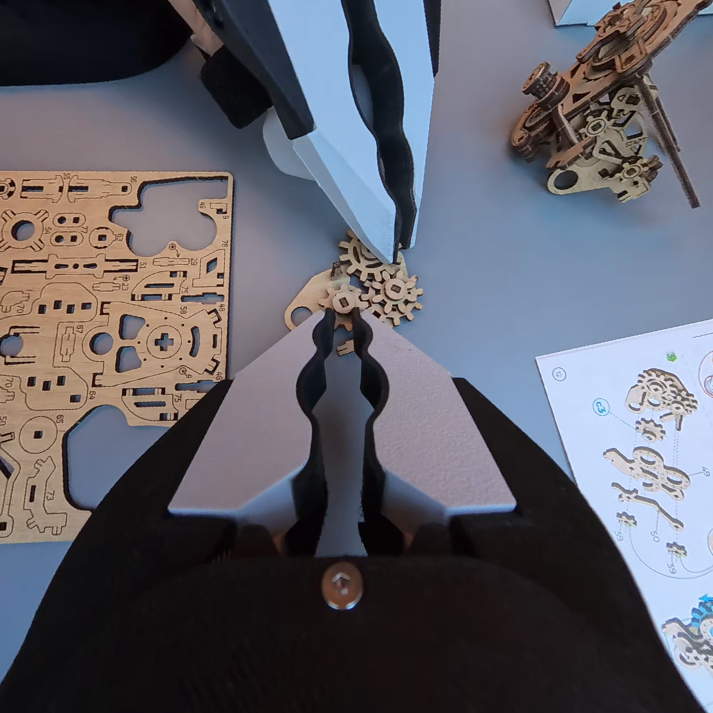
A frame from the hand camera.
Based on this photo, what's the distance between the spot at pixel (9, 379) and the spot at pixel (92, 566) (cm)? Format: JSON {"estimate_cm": 14.3}
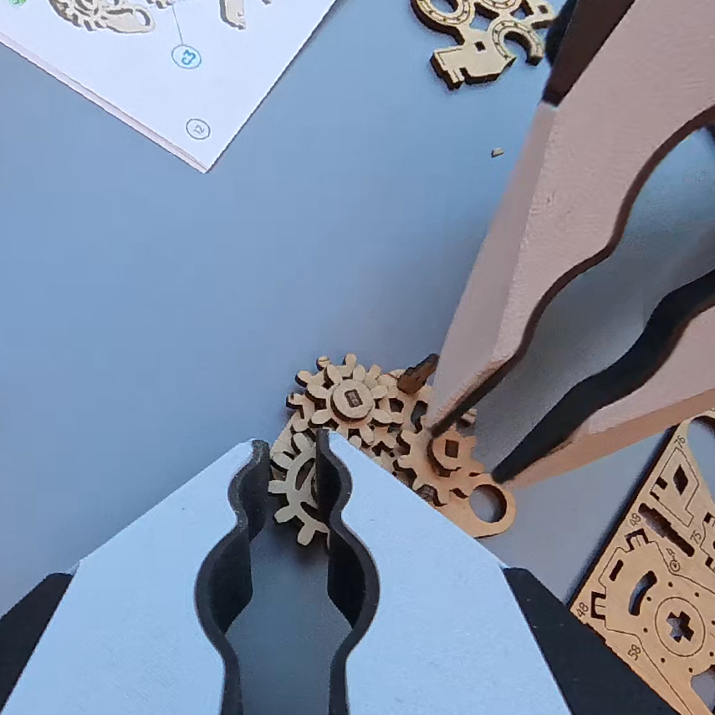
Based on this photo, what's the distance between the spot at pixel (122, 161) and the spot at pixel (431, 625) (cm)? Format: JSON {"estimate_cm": 14.7}
